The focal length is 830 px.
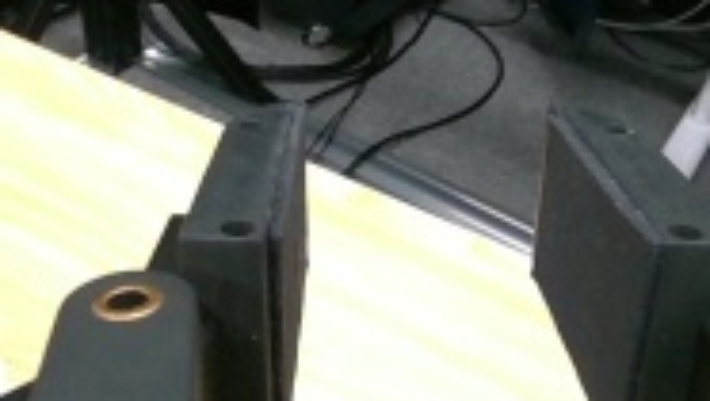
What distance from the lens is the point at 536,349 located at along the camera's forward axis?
39.5 centimetres

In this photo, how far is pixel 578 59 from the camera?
1.77 m

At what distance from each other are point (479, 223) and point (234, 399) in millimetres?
1296

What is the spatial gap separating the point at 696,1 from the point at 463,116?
0.67 m

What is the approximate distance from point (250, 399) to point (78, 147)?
0.44 m

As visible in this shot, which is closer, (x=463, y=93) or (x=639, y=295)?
(x=639, y=295)

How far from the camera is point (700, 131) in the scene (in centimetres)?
151.7

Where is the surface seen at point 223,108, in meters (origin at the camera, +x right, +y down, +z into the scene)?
(-0.240, -0.169, 1.512)

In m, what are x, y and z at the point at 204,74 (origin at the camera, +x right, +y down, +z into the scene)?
(-0.288, -0.243, 1.582)

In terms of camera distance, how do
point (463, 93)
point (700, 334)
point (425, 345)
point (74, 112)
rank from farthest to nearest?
point (463, 93), point (74, 112), point (425, 345), point (700, 334)

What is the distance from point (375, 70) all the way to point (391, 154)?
0.27 m

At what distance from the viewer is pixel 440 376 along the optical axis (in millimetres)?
381

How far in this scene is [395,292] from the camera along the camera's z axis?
0.42m

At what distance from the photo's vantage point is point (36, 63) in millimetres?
549

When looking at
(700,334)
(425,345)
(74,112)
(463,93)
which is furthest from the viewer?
(463,93)

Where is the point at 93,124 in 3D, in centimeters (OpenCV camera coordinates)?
(-15.8, -4.7, 50.1)

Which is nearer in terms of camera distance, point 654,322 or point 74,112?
point 654,322

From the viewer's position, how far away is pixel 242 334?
77 mm

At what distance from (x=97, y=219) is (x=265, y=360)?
387 millimetres

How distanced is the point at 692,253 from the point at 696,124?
1.58 metres

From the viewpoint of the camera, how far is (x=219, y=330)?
7.7cm

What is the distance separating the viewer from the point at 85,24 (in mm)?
1529
